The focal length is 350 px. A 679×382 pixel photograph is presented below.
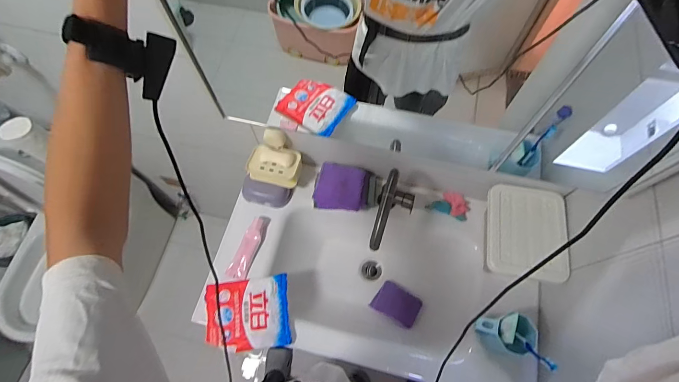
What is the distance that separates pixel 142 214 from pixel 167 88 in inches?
26.22

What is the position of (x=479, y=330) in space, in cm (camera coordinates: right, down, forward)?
(30.8, 30.7, 77.4)

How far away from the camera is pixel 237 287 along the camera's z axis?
874 mm

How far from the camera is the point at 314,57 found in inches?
87.77

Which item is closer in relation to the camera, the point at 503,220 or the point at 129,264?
the point at 503,220

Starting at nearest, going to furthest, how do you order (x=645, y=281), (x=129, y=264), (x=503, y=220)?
(x=645, y=281) < (x=503, y=220) < (x=129, y=264)

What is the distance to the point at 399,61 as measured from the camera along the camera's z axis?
0.95 metres

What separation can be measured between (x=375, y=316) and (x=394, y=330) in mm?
62

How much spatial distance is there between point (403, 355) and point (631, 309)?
1.763ft

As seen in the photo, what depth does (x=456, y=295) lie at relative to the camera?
931mm

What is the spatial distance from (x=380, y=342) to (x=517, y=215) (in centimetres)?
49.4

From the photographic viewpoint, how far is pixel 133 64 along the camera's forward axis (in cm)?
38.0

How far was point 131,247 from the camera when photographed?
1.58 metres

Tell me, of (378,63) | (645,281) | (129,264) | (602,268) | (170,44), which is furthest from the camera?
(129,264)

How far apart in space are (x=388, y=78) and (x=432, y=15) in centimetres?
23.6

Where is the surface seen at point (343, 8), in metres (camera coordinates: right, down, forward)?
(0.024, -1.074, 2.069)

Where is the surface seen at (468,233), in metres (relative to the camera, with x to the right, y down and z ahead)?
(0.341, 0.113, 0.928)

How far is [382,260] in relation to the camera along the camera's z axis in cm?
102.4

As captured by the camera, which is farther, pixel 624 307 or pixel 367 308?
pixel 367 308

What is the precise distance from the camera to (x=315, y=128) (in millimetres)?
1065

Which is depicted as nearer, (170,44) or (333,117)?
(170,44)

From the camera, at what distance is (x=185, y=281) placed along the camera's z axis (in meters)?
1.85

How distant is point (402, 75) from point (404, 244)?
18.77 inches
